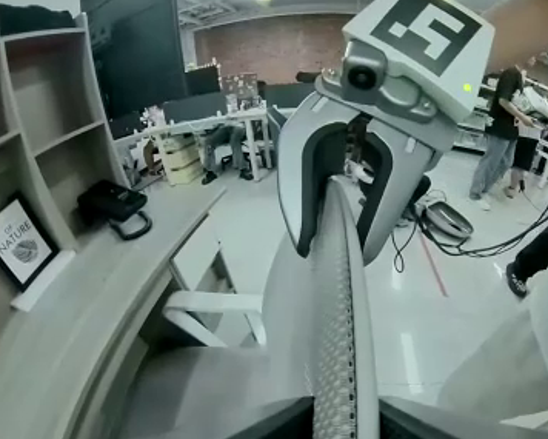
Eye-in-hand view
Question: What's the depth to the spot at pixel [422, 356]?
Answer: 0.8 metres

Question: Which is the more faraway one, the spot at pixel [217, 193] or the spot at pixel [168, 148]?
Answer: the spot at pixel [168, 148]

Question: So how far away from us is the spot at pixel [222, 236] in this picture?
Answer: 2.0 metres

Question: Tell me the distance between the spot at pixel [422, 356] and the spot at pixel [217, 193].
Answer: 1.1 metres

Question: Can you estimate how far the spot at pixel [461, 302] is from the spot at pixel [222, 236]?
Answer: 1.8 metres

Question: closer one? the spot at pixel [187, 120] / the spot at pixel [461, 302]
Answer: the spot at pixel [461, 302]

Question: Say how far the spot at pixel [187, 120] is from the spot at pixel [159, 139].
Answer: 0.5 metres

